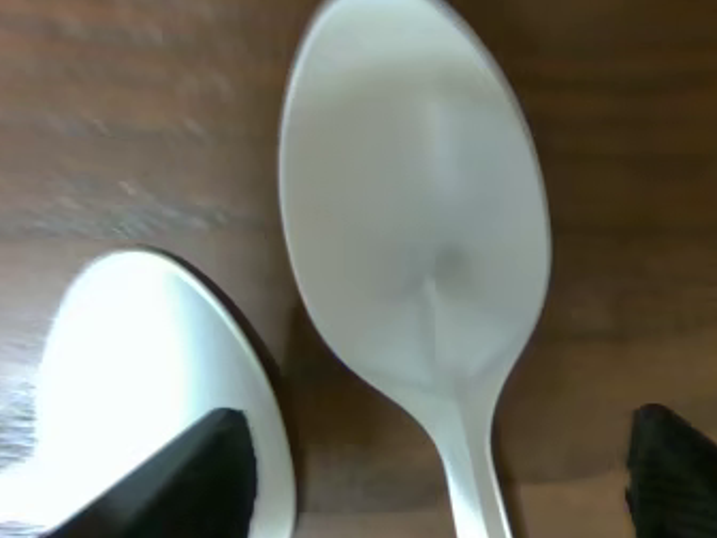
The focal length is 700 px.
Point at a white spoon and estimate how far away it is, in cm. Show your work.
Position in the image: (408, 169)
Opposite edges: (303, 299), (548, 275)
Size in the image = √((548 - 303)² + (299 - 275)²) = 246 px
True size ≈ 3.9 cm
Distance = focal length × true size / size in the image = 700 × 3.9 / 246 = 11.1 cm
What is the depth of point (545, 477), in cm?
11.9
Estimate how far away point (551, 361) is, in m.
0.116
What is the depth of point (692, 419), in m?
0.120
